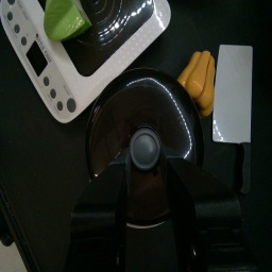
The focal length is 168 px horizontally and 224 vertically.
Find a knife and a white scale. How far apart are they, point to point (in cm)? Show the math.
Knife: pixel (233, 90), depth: about 23.5 cm
White scale: pixel (85, 48), depth: about 21.6 cm
Difference across the image: about 20.7 cm
Depth difference = 23.5 - 21.6 = 1.9 cm
Distance = sqrt(difference across the image^2 + depth difference^2) = sqrt(20.7^2 + 1.9^2) = 20.8 cm
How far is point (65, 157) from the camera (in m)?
0.247
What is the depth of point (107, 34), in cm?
21.5
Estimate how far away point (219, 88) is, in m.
0.235
